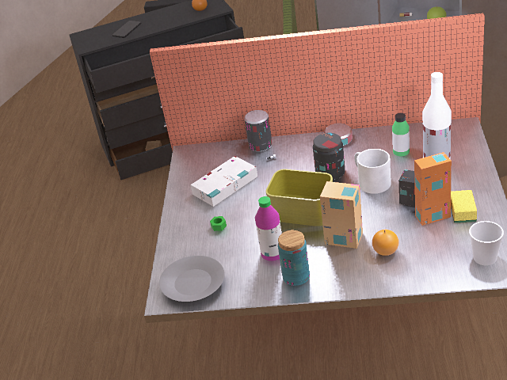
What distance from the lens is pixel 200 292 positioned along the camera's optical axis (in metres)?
2.121

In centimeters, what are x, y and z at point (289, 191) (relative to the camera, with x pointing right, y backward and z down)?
(10.2, -238.8, 0.6)

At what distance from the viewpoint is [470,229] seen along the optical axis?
2.055 m

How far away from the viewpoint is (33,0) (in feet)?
15.287

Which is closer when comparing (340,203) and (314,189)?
(340,203)

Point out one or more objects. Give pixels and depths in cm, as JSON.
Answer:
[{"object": "cup", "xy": [486, 241], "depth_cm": 201.2}, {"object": "bottle", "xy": [268, 229], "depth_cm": 212.1}]

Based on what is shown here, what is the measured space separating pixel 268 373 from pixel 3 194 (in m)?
1.704

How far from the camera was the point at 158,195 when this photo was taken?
3.724 metres

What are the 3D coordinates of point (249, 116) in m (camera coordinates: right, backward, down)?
(-0.011, -2.547, -0.222)

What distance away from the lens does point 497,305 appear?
9.677 ft

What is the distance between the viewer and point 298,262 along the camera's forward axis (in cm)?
204.8

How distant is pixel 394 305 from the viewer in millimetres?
3010

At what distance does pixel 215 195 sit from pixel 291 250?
1.417 feet

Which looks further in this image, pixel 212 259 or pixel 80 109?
pixel 80 109

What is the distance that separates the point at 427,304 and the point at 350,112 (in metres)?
0.824

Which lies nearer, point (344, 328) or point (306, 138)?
point (306, 138)

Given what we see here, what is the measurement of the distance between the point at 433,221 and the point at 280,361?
91.2 cm

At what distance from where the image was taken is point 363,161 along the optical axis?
7.805 ft
